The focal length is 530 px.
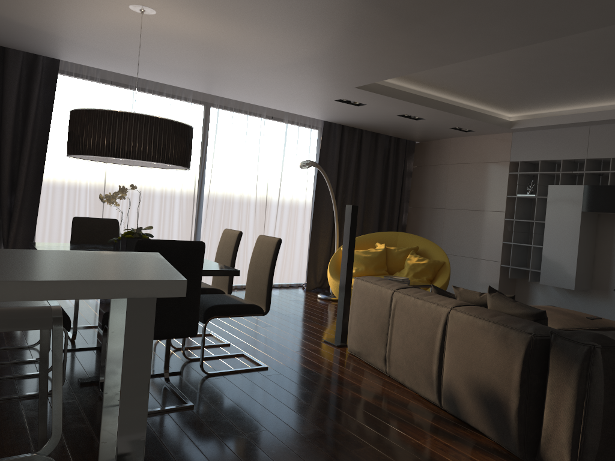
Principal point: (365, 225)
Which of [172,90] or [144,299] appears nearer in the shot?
[144,299]

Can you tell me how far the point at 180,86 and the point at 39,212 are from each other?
6.79 feet

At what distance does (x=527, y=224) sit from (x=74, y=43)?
18.8 feet

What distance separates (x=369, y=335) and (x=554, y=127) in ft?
13.4

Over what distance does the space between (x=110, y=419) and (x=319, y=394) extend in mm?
1847

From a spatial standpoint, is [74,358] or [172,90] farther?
[172,90]

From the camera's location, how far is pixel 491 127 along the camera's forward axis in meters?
7.06

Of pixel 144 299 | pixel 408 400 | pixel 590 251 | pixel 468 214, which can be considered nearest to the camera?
pixel 144 299

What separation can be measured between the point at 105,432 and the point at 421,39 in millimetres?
3196

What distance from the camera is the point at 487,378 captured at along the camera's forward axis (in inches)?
114

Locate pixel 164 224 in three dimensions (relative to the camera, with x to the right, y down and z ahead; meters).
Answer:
(-2.54, -0.01, 6.69)

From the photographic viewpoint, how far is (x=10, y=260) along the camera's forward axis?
1308 millimetres

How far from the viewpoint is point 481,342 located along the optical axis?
297cm

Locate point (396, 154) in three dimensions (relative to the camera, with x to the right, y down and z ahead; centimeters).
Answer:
(51, -119, 888)

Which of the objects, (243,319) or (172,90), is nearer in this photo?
(243,319)

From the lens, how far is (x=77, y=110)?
3417 mm

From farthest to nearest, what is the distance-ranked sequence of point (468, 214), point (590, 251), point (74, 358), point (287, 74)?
point (468, 214)
point (590, 251)
point (287, 74)
point (74, 358)

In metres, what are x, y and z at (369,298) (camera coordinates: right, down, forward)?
(0.03, 0.58, 4.19)

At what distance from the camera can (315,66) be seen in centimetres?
483

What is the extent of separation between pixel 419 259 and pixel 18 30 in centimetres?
463

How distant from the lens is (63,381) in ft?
10.1

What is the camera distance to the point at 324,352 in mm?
4472

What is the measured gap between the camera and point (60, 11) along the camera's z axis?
391 centimetres
